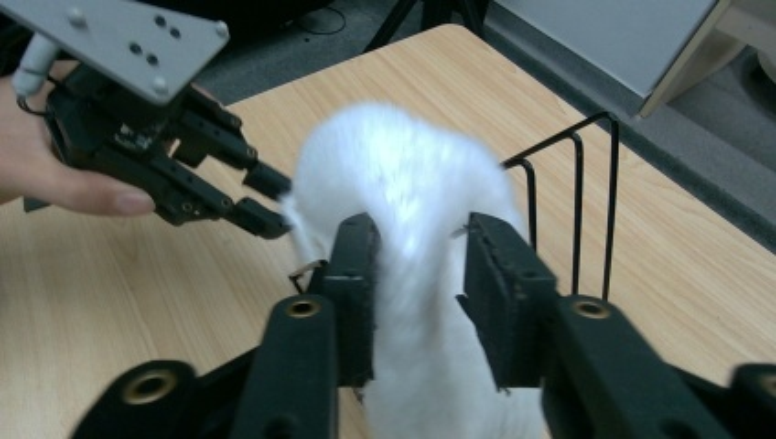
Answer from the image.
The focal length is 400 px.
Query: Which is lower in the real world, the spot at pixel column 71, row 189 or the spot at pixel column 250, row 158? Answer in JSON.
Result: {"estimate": "spot at pixel column 250, row 158"}
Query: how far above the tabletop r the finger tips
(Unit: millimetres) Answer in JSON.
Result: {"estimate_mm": 204}
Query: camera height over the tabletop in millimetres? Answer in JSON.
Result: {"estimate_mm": 302}
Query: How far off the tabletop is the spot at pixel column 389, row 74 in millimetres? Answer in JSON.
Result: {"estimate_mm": 0}
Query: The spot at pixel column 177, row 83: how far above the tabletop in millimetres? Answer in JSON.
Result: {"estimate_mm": 181}
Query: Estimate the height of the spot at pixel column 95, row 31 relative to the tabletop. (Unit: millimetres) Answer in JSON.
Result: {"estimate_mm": 205}
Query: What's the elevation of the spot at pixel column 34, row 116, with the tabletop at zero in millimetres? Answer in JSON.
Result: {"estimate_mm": 165}
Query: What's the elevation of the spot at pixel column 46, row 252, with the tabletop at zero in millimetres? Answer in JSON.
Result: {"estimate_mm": 0}
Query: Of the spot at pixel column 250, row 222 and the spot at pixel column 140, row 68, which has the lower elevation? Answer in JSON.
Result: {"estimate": "spot at pixel column 250, row 222"}
